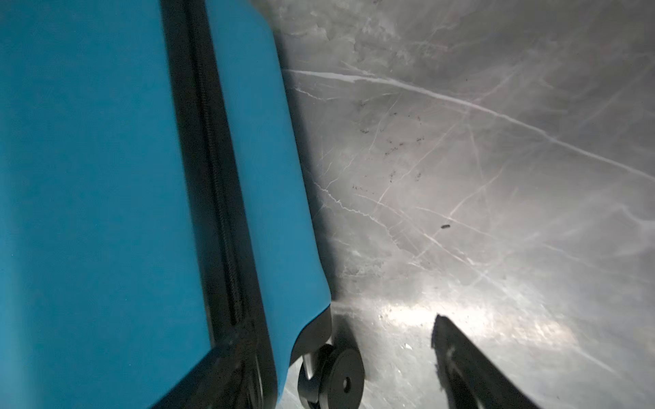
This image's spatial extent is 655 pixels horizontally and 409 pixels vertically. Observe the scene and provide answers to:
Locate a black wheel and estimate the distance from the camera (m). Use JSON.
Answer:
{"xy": [337, 378], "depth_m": 0.216}

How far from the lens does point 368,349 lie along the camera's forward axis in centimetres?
24.0

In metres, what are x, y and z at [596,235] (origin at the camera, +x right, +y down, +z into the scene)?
(0.145, 0.021, 0.131)

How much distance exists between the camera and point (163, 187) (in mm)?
128

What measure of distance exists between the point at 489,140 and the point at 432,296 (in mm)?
122

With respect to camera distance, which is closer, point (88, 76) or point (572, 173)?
point (88, 76)

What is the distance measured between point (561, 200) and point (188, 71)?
0.243 m

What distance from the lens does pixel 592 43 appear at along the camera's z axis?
0.403ft

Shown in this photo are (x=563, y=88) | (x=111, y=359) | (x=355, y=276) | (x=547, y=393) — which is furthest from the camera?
(x=355, y=276)

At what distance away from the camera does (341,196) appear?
23.4 centimetres

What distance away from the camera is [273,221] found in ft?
0.604

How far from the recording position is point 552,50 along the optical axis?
132 mm

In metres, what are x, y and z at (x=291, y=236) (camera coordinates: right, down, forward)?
(-0.043, 0.032, 0.199)

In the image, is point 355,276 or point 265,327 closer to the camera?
point 265,327

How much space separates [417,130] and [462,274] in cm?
11.0

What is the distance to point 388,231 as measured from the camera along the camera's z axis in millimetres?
209

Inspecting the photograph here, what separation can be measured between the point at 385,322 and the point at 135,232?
205 millimetres

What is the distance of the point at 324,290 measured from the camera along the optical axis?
8.86 inches
